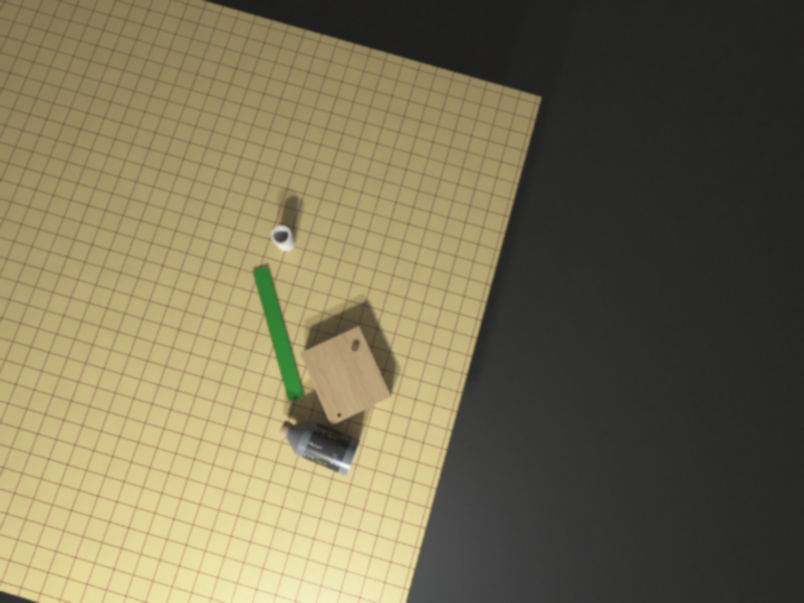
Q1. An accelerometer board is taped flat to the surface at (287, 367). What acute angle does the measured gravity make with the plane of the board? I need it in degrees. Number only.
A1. 89

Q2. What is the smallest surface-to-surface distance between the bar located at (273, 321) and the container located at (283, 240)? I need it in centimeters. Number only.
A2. 4.2

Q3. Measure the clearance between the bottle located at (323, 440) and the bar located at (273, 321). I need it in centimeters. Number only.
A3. 3.7

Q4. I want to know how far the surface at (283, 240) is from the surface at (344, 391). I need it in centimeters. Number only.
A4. 31.0

